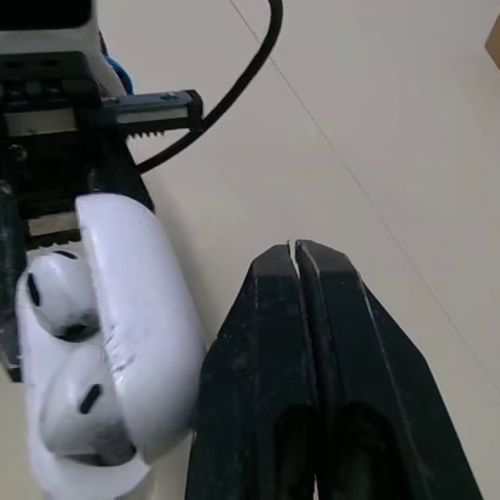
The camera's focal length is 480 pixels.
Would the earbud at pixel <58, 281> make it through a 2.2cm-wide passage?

yes

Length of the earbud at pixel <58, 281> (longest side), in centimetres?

I'd say 1.6cm.

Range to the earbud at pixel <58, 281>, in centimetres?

7.8cm from the camera.

